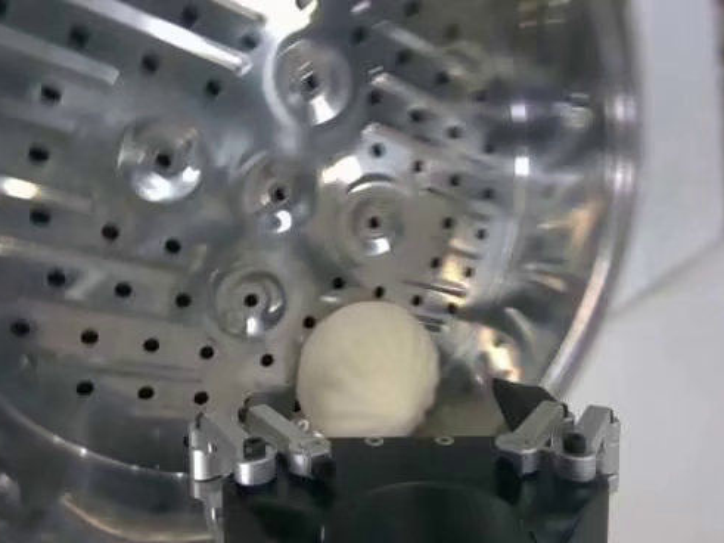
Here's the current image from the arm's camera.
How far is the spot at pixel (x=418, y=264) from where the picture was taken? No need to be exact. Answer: 26 cm.
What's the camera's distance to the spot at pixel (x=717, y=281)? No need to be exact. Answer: 56 cm.
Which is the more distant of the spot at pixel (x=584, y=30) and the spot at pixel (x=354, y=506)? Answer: The spot at pixel (x=584, y=30).
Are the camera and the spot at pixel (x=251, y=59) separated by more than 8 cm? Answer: Yep.
